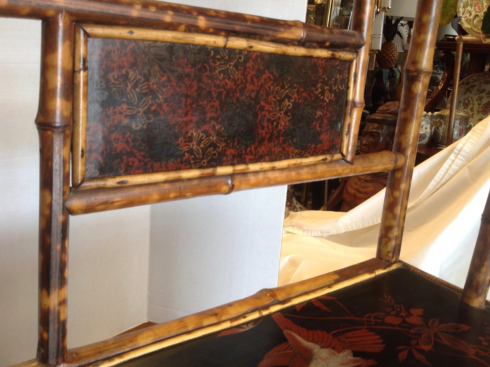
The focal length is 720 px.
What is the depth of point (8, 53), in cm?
127.6
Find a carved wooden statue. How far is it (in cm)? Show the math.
Pixel: (368, 145)
Endpoints: (345, 210), (396, 101)
Size in pixels = √((396 - 345)² + (210 - 101)²) = 120 px
Real size ≈ 33.6 cm
Depth = focal length × real size / size in pixels = 720 × 33.6 / 120 = 201.6 cm
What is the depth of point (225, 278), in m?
1.524
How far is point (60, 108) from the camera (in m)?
0.924
